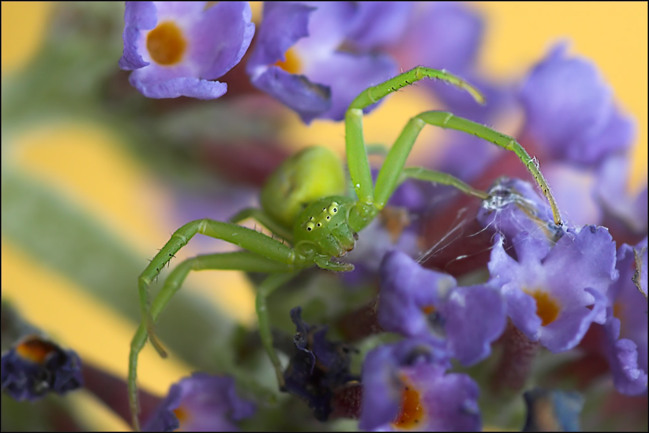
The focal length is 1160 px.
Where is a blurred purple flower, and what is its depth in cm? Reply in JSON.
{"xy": [439, 308], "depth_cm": 5.3}
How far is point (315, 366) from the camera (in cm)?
5.8
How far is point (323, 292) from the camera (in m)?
0.066
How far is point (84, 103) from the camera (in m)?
0.075
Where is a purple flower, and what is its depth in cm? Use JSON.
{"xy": [556, 283], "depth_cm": 5.6}
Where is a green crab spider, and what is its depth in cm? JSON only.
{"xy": [312, 211], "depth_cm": 6.4}
